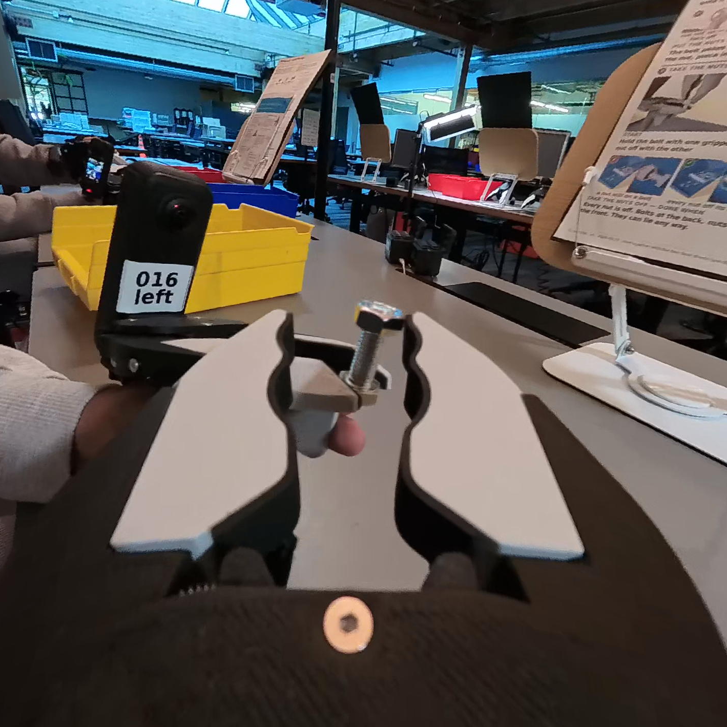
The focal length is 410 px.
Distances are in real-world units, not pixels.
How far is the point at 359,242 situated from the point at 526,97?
1.339 metres

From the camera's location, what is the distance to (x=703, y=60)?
1.197 feet

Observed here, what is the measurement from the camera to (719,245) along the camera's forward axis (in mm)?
333

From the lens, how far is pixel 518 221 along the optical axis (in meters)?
2.024

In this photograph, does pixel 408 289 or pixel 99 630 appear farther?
pixel 408 289

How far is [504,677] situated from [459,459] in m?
0.035

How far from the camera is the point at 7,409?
20.9cm

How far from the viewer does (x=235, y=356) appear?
4.06 inches

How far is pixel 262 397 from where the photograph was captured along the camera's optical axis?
3.57 inches

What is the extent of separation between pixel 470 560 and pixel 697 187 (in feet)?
1.394

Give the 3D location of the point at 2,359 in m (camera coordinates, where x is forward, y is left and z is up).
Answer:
(0.228, 0.205, 0.003)

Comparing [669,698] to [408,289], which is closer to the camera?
[669,698]

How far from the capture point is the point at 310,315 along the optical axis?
0.555 m

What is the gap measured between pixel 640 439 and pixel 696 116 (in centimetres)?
28.9

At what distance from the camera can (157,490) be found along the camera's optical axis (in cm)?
7.1

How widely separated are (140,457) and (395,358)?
0.404m

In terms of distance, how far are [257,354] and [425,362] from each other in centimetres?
4.3

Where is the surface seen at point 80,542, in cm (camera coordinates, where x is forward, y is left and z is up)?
(6.3, 4.3, -2.7)

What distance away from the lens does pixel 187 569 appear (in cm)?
6.3

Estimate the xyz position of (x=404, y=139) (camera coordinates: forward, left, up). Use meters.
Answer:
(3.446, -0.349, 1.935)
